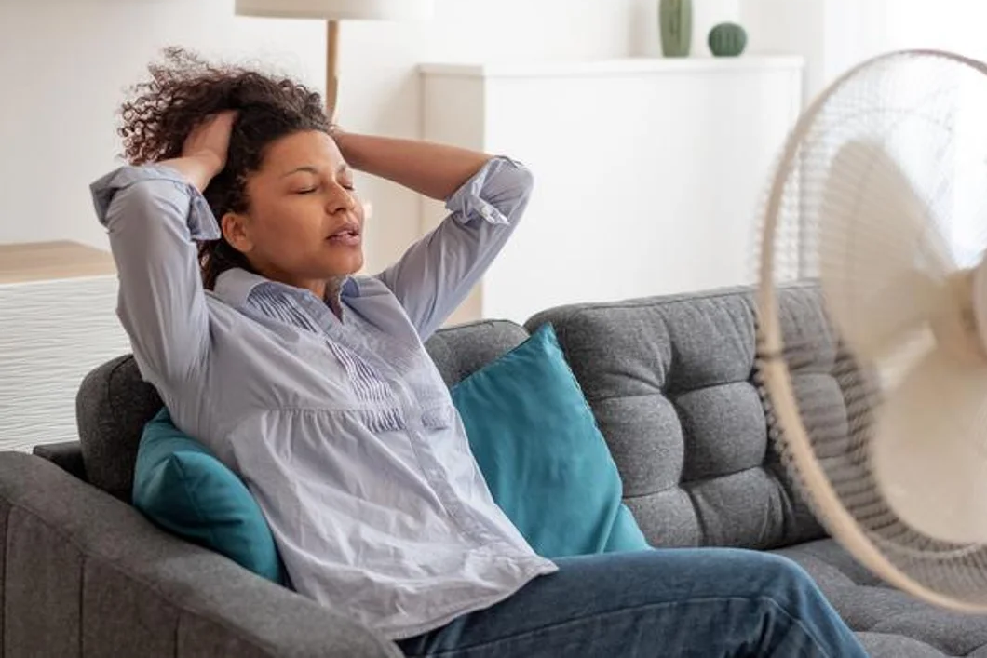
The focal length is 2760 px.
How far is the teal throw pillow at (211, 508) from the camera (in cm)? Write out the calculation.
Opposite edges: (138, 447), (290, 587)
Actual size ~ 22.1 cm
Size in the image = sqrt((290 - 138)**2 + (587 - 447)**2) = 207 px
Distance = focal length * actual size / size in the image = 2760 * 22.1 / 207 = 294.7 cm
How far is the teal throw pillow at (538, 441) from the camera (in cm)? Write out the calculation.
Opposite edges: (539, 326), (640, 549)
Actual size ~ 31.7 cm
Size in the image = sqrt((640 - 539)**2 + (549 - 326)**2) = 245 px
Distance = focal length * actual size / size in the image = 2760 * 31.7 / 245 = 357.1 cm
